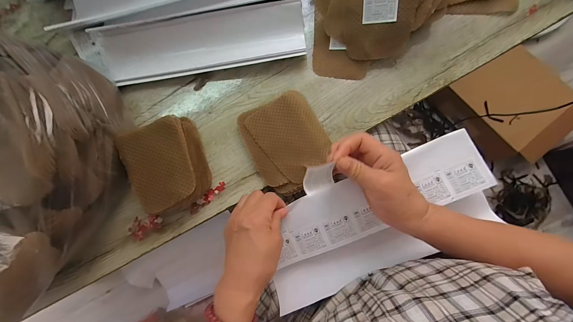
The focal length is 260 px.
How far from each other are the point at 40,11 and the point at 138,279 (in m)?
0.80

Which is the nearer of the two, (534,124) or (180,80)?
(180,80)

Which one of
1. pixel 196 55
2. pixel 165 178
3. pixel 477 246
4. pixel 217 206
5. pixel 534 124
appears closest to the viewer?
pixel 477 246

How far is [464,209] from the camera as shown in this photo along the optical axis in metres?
0.40

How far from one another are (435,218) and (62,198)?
1.359 feet

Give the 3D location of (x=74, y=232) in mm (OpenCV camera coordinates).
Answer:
(-267, 90, 328)

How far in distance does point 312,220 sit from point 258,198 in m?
0.09

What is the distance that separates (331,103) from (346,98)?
0.03 metres

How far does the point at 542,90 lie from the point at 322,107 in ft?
2.70

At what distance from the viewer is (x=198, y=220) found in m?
0.40

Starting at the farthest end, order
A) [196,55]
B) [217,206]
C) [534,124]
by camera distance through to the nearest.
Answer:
[534,124] > [196,55] > [217,206]

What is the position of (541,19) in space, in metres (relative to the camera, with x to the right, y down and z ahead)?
(0.371, -0.206, 0.380)

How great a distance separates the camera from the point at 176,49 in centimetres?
44.4

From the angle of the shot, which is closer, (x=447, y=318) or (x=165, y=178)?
(x=447, y=318)

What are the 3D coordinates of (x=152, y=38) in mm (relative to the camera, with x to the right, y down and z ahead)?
(-217, -199, 423)

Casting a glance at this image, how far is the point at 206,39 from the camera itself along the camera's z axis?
0.46 m

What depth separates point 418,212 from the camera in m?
0.28

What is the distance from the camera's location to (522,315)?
0.19 metres

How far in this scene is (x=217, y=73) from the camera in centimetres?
42.5

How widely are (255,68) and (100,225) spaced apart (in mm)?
337

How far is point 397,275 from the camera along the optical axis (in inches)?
10.86

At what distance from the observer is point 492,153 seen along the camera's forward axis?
2.688 ft

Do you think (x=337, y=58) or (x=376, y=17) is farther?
(x=337, y=58)
